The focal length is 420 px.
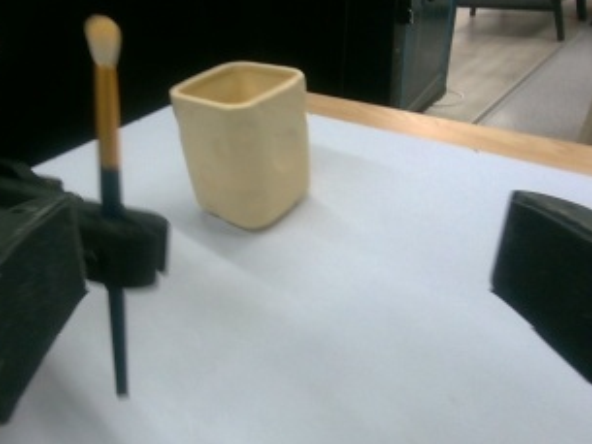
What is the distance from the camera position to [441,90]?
2.136 m

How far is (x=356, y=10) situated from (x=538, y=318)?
57.20 inches

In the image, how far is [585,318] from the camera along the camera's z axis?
0.247 feet

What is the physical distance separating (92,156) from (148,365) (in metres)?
0.323

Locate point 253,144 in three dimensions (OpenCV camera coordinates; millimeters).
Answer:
(-31, -54, 295)

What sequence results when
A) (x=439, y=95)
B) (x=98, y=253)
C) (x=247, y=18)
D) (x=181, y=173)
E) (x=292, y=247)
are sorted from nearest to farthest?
1. (x=98, y=253)
2. (x=292, y=247)
3. (x=181, y=173)
4. (x=247, y=18)
5. (x=439, y=95)

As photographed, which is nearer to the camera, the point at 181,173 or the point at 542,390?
the point at 542,390

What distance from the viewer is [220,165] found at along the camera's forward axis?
1.027 ft

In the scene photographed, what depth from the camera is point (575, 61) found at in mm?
2607

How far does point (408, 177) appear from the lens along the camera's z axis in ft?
1.315

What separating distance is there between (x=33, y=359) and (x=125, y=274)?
0.265ft

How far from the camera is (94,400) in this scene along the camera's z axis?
0.233 meters

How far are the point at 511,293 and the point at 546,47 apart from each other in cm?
338.9

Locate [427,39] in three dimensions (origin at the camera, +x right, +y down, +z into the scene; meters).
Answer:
(0.528, -0.739, 1.750)

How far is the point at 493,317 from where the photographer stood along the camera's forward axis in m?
0.267

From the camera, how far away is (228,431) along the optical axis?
0.216m

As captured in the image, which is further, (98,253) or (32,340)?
(98,253)
